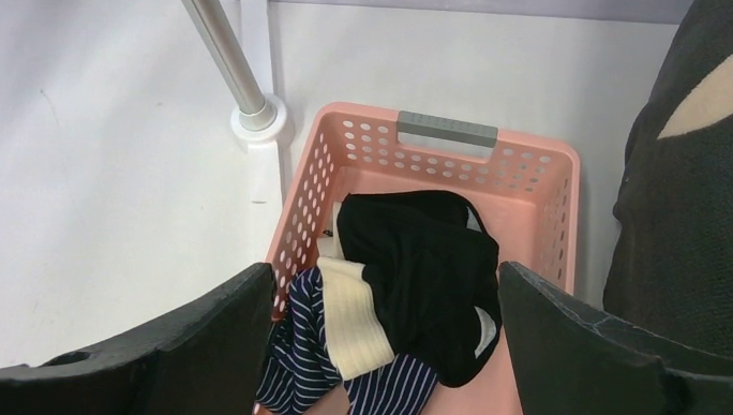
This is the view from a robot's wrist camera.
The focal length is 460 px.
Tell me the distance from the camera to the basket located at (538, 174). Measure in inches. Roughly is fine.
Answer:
15
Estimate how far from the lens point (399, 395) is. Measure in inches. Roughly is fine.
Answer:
13
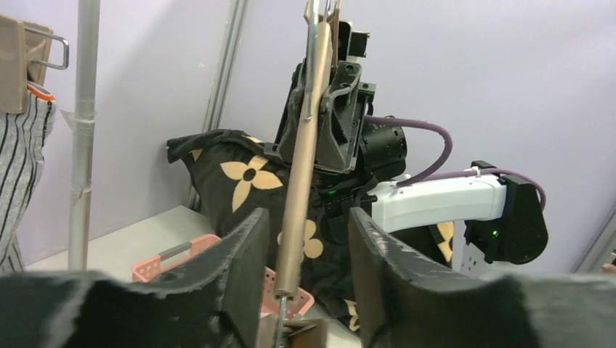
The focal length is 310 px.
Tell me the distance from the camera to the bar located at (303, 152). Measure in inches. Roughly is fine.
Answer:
7
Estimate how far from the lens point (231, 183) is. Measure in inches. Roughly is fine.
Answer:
29
